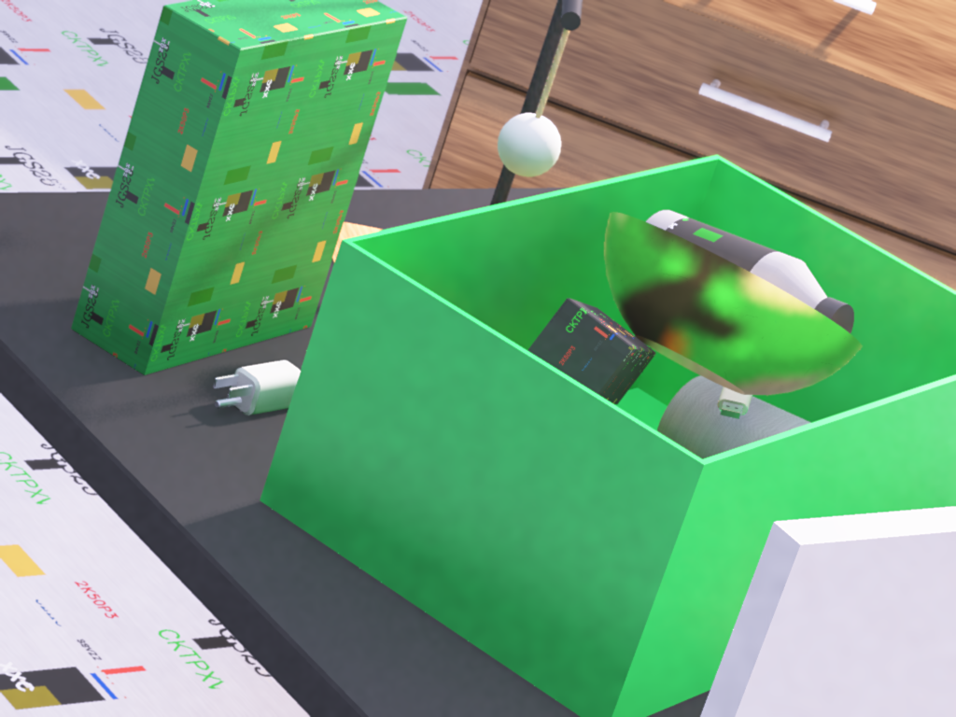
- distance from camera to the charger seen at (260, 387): 2.3 m
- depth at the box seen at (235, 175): 2.3 m
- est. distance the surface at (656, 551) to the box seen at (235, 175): 0.4 m
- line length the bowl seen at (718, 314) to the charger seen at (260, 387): 0.3 m
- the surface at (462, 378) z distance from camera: 2.1 m
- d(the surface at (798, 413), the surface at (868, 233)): 1.4 m
